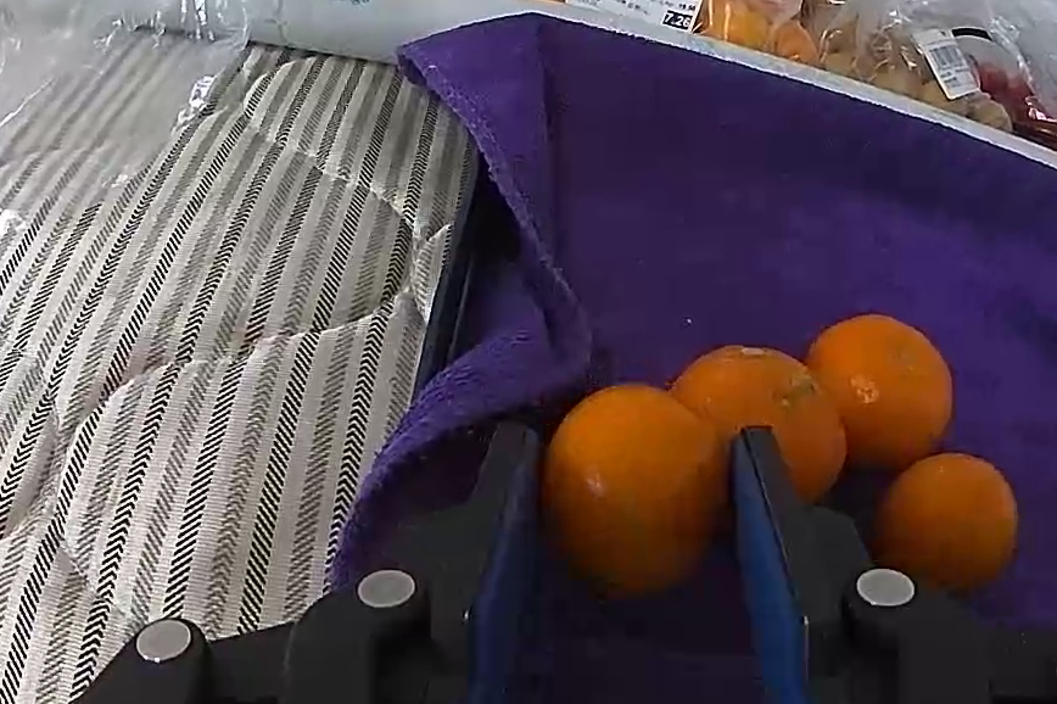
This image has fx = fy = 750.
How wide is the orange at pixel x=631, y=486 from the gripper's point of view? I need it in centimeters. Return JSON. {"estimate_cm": 3.1}
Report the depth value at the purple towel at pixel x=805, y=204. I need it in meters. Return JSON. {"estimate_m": 0.255}
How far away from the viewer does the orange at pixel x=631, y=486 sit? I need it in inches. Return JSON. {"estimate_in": 4.3}
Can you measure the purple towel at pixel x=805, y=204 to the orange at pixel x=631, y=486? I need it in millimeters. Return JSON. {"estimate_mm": 166}
